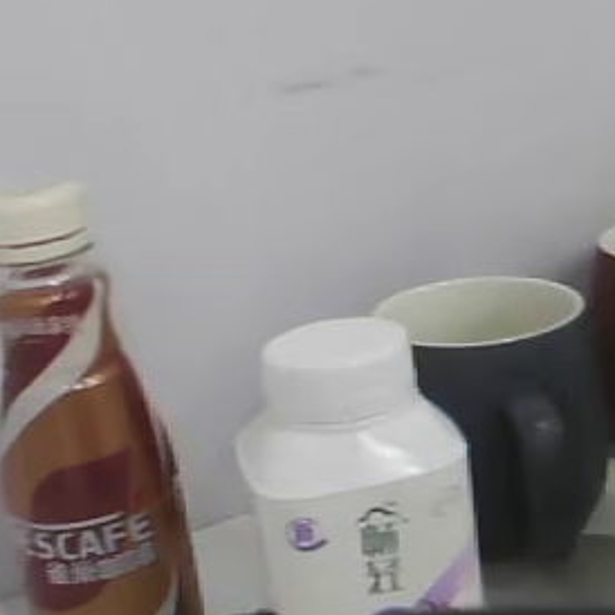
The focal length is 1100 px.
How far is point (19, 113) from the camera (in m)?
0.38
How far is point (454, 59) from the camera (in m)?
0.45
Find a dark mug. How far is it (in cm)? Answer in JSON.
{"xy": [501, 344], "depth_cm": 36.5}
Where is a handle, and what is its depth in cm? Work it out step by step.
Location: (537, 423)
Edges: (530, 391), (555, 557)
Size in the image = √((555 − 530)² + (557 − 391)²) = 168 px
Real size ≈ 5.4 cm
Distance = focal length × real size ÷ size in the image = 1100 × 5.4 ÷ 168 = 35.4 cm
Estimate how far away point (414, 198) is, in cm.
46.4
